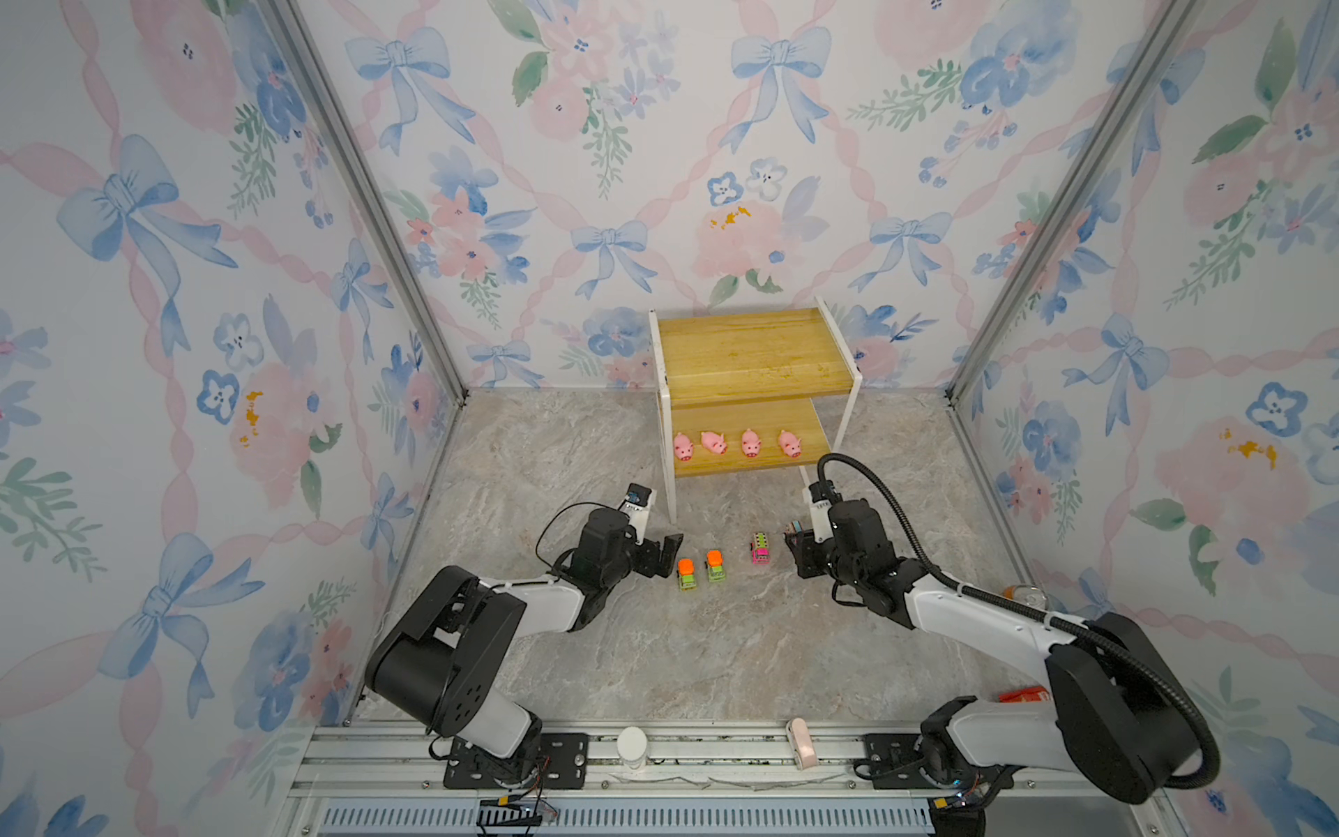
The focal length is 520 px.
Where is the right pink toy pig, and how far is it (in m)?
(789, 443), 0.898 m
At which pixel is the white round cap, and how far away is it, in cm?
(632, 743), 70.6 cm
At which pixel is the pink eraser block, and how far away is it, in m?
(799, 728), 0.755 m
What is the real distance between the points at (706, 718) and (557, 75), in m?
0.994
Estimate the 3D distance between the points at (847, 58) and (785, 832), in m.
1.097
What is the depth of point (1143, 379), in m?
0.763
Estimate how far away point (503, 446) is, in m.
1.129
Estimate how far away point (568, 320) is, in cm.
111.6
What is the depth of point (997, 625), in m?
0.521
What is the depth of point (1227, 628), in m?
0.634
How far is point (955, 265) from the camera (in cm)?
101.3
